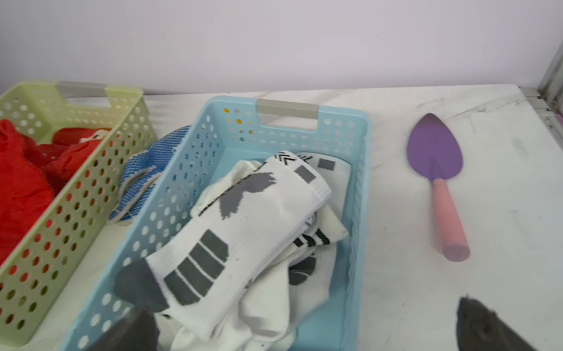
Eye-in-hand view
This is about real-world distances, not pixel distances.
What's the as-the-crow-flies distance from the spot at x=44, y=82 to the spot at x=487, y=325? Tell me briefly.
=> approx 58.2 cm
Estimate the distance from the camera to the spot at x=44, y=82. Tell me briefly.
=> Maybe 47.3 cm.
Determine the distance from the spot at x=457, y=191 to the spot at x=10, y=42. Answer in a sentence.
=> They're about 74.3 cm apart.
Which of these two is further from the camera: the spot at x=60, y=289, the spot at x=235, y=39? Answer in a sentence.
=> I think the spot at x=235, y=39.
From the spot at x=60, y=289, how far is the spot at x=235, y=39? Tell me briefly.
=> Just about 38.2 cm.
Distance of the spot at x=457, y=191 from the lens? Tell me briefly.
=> Approximately 38.6 cm.
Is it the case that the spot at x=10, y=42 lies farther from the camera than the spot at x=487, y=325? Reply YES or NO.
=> YES
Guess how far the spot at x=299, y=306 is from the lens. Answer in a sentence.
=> It's about 28.6 cm away.
